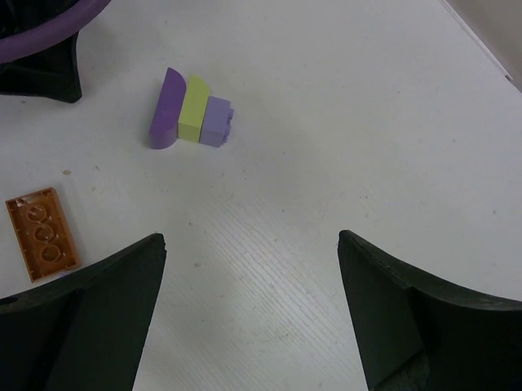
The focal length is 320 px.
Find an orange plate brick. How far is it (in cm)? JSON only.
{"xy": [37, 215], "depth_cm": 23.9}
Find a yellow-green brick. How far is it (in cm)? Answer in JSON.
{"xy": [198, 91], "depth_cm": 27.1}
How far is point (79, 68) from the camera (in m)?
0.281
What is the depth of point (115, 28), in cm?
29.9
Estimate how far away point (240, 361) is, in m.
0.257
